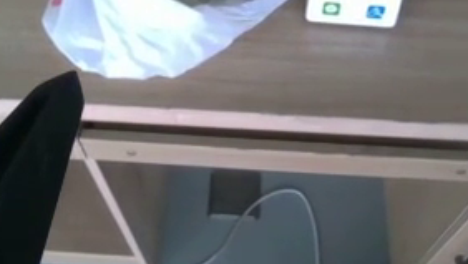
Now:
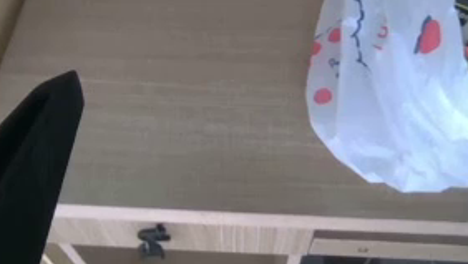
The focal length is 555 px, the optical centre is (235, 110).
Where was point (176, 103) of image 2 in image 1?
out of view
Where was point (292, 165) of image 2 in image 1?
[34, 61]
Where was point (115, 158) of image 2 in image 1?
out of view
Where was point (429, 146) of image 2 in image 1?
[116, 32]
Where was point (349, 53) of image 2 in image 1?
out of view
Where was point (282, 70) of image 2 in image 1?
out of view
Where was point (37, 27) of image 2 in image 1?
out of view
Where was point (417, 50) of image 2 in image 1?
out of view
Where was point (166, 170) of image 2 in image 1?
out of view
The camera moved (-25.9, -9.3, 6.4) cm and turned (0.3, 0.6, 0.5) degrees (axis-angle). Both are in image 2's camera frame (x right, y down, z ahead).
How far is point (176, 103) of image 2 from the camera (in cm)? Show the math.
Same point in image 1: out of view, so can't triangulate
Depth by eye: about 52.6 cm
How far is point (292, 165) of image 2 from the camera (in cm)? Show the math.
Same point in image 1: (34, 61)
Lens distortion: small
Without the rotation = (34, 61) rotated by (-0.3, -0.6, -0.5) degrees = (27, 66)
Parallax in x = 27 - 292 = -265 px
Pixels from centre = 27 - 235 = -208 px
Depth = (focal length * move right - pixels from centre * move ahead) / parallax = (555 * (-25.9) - (-208) * 6.4) / (-265) = (-14374.5 - (-1331.2)) / (-265) = -13043.3 / (-265) = 49.2 cm
